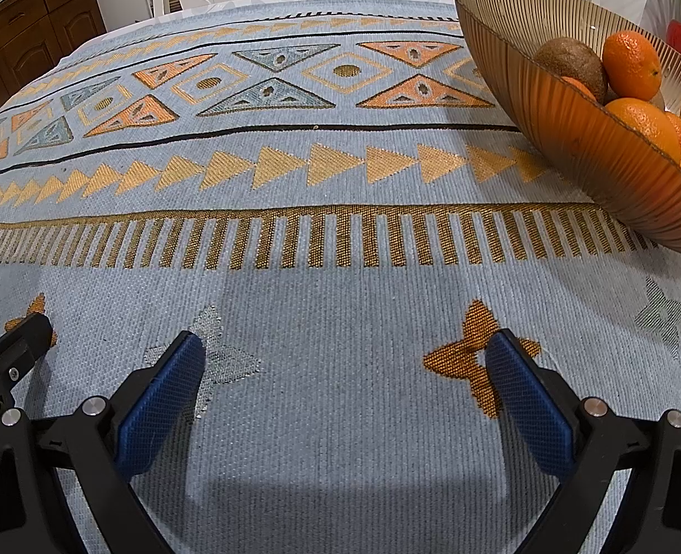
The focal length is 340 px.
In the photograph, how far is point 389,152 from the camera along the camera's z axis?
0.537 feet

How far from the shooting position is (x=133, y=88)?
0.214 m

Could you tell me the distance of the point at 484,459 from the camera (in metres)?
0.094

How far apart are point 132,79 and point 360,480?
0.324 metres

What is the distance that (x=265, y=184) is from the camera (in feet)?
0.506

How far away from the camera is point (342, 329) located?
0.119 m

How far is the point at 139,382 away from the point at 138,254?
80 mm

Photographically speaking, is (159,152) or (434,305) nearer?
(434,305)

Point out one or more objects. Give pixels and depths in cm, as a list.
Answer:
- ribbed bowl (592, 161): 9.5 cm
- brown kiwi (572, 61): 12.6 cm
- blue tablecloth (341, 239): 13.8 cm

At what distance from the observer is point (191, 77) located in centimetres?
21.2

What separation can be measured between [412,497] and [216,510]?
0.062 m

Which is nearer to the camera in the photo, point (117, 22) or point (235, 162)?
point (235, 162)

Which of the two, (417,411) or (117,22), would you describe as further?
(117,22)

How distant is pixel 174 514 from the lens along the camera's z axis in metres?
0.084

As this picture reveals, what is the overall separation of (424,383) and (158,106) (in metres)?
0.237

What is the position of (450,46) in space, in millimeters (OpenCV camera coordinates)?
(90, -182, 220)

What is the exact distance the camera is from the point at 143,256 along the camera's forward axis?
0.135 m

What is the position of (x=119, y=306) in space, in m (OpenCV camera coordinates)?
(-0.092, 0.015, 0.123)
